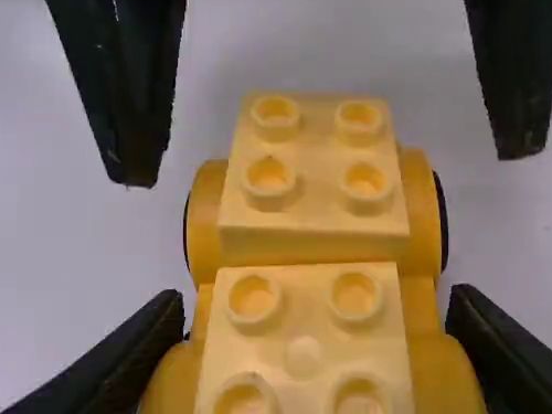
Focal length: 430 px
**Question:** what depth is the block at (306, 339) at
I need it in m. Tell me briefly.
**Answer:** The distance from the camera to the block at (306, 339) is 0.067m.

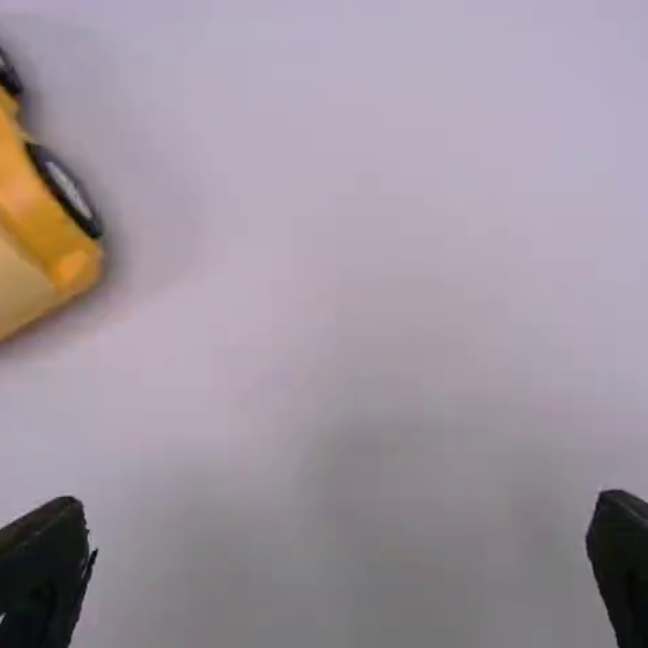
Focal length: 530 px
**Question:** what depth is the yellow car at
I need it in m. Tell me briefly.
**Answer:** The distance from the camera to the yellow car is 0.114m.

